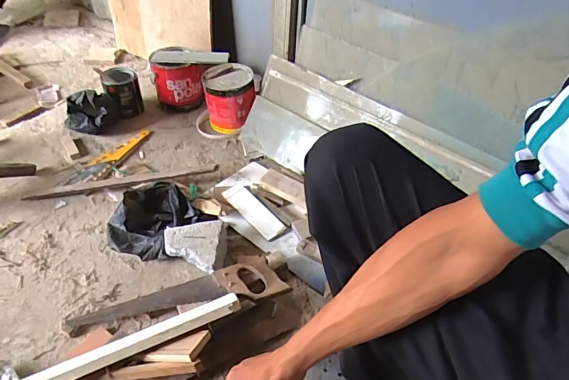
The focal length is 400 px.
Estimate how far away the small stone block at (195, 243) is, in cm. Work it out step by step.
Endpoints: (164, 246), (227, 246)
Real size ≈ 13.8 cm
Apparent size = 227 - 164 = 63 px
Depth = focal length * real size / apparent size = 400 * 13.8 / 63 = 87.6 cm
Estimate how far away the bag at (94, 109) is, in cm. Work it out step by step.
Endpoints: (66, 112), (118, 112)
Real size ≈ 15.3 cm
Apparent size = 118 - 66 = 52 px
Depth = focal length * real size / apparent size = 400 * 15.3 / 52 = 117.7 cm
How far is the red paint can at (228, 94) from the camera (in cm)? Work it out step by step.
Endpoints: (228, 63), (228, 134)
Real size ≈ 22.0 cm
Apparent size = 134 - 63 = 71 px
Depth = focal length * real size / apparent size = 400 * 22.0 / 71 = 123.9 cm
